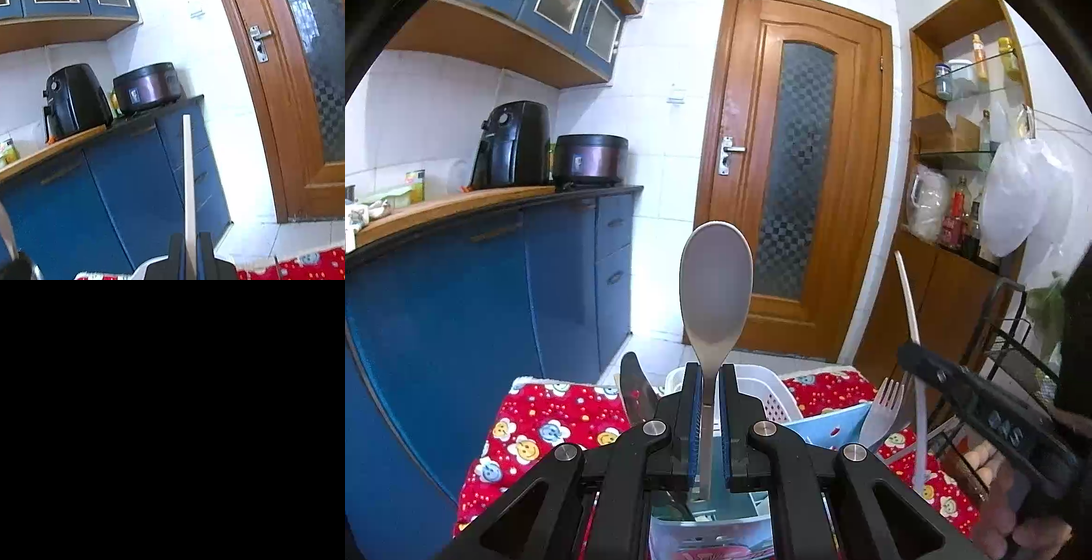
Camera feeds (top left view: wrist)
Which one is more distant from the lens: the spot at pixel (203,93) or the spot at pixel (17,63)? The spot at pixel (203,93) is more distant.
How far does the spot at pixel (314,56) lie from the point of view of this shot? About 1.023 m from the camera.
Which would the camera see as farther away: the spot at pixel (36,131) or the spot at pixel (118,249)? The more distant is the spot at pixel (36,131).
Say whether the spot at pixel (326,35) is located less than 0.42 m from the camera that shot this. No.
